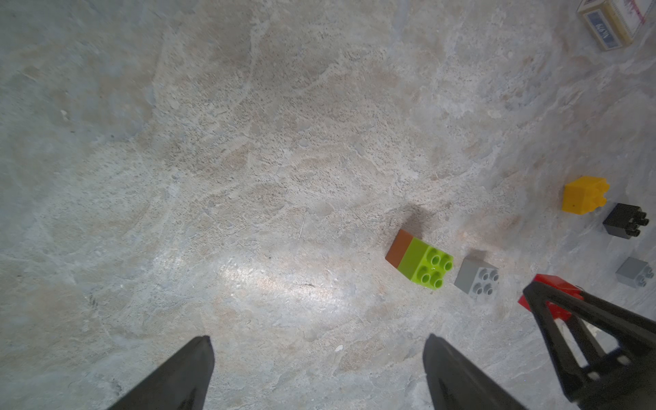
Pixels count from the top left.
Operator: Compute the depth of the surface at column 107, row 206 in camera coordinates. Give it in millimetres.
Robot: about 142 millimetres
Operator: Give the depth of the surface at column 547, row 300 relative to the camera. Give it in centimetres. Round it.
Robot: about 20 centimetres
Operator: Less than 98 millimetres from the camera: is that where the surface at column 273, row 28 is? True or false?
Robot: false
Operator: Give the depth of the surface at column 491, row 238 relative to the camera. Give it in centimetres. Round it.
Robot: about 25 centimetres
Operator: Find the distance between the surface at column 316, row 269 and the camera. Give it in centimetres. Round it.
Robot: about 20 centimetres
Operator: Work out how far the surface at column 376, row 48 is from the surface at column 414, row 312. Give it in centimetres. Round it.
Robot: about 24 centimetres
